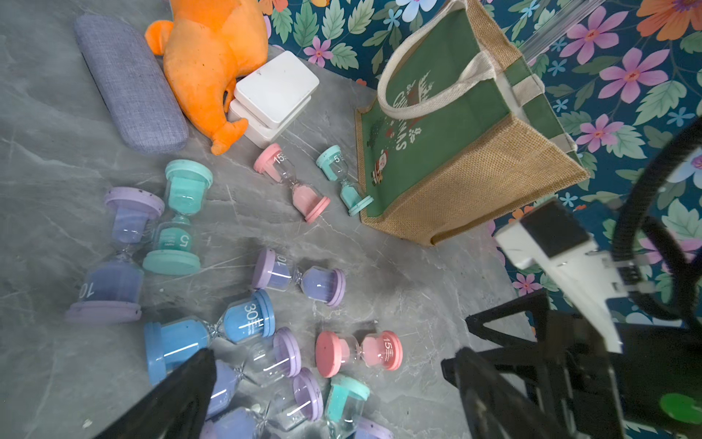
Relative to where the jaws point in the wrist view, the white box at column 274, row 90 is 85 mm up.
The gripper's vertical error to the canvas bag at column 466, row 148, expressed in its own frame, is 31 mm up.
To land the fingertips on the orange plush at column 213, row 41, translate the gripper 146 mm to the left, 133 mm up and 281 mm forward.
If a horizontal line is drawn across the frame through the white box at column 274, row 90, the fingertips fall below it.
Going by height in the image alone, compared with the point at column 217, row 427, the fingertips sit higher.
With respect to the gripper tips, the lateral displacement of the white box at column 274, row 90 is 87 mm to the left.
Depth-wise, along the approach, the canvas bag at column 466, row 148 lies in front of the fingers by 216 mm.
